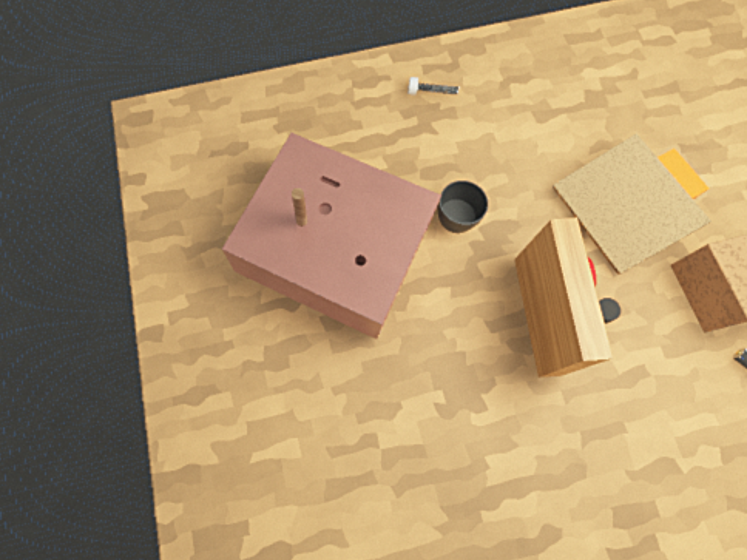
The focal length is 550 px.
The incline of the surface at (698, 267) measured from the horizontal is 90 degrees.
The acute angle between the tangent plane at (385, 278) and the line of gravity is 90 degrees.
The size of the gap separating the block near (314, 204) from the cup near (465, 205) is 0.005 m.
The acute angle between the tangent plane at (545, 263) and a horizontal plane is 90 degrees.
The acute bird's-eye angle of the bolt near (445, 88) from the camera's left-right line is 6 degrees.
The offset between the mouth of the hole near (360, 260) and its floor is 0.020 m.
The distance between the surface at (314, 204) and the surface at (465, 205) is 0.170 m.
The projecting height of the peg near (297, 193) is 0.058 m.
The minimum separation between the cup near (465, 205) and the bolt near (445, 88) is 0.123 m.
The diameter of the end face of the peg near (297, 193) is 0.010 m.
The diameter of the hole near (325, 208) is 0.012 m.
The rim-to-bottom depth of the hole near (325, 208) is 0.006 m.
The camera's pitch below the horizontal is 73 degrees.
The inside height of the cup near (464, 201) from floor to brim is 0.034 m.
